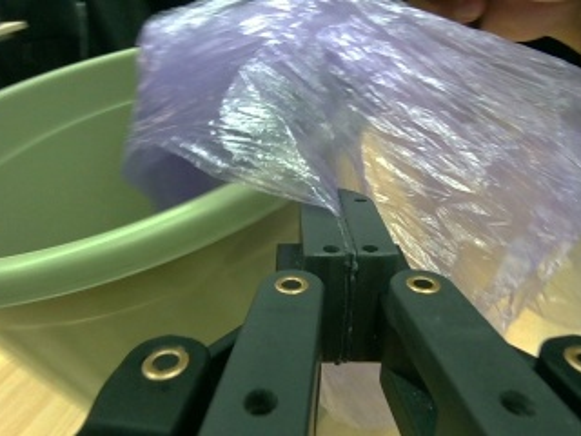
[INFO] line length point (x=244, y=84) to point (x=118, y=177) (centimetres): 18.5
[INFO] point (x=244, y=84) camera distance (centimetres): 12.7
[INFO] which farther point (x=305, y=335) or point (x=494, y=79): point (x=494, y=79)
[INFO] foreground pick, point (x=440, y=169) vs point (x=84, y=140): point (x=440, y=169)
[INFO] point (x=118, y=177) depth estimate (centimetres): 27.8
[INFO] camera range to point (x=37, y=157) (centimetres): 24.1
